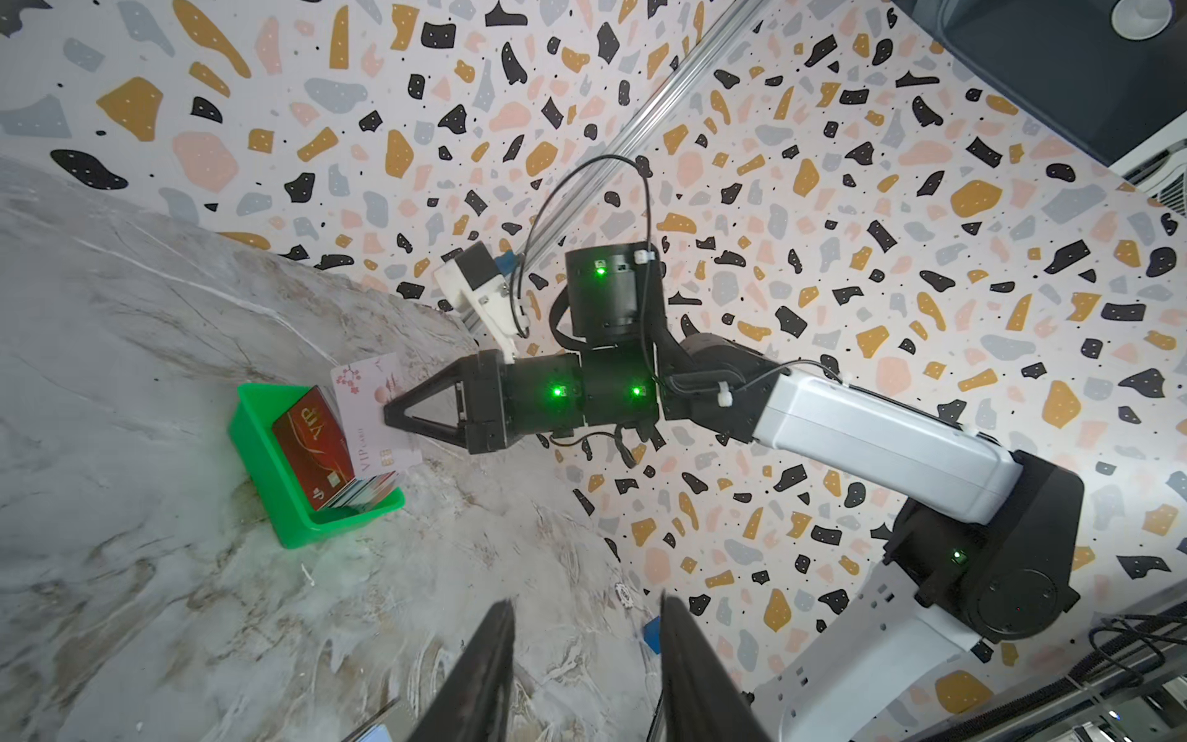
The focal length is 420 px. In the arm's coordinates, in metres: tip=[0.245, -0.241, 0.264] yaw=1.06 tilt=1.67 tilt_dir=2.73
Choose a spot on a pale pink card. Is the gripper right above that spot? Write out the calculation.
Pale pink card: pixel (365, 411)
Going straight down, the gripper lands: below the picture
Offset right in the picture ~ -0.092 m
Offset up in the picture ~ 0.254 m
Picture right, in the arm's axes = (cos(yaw), sin(yaw)) = (cos(1.06), sin(1.06)) = (0.489, 0.872)
Picture up, in the arm's axes = (-sin(yaw), cos(yaw)) = (-0.872, 0.489)
Move = offset right * picture right + offset up * picture up = -0.092 * (0.489, 0.872) + 0.254 * (-0.872, 0.489) = (-0.266, 0.044) m
New position = tip + move = (0.245, -0.241) + (-0.266, 0.044) = (-0.021, -0.197) m
Distance to move = sqrt((-0.266)**2 + 0.044**2) = 0.270 m
Lined up (within 0.02 m)? 0.270 >= 0.02, so no
